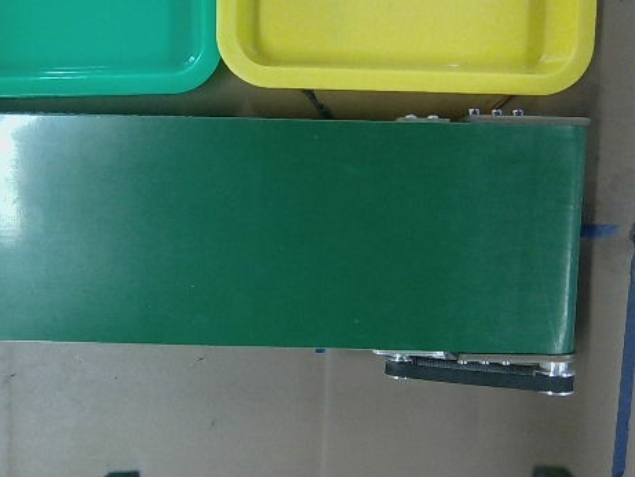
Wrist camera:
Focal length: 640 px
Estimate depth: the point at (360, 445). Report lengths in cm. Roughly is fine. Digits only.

50

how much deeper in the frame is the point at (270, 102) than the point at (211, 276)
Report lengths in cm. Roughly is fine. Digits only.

6

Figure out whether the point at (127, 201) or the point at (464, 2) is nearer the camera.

point at (127, 201)

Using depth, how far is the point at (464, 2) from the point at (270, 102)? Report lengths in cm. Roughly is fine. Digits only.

16

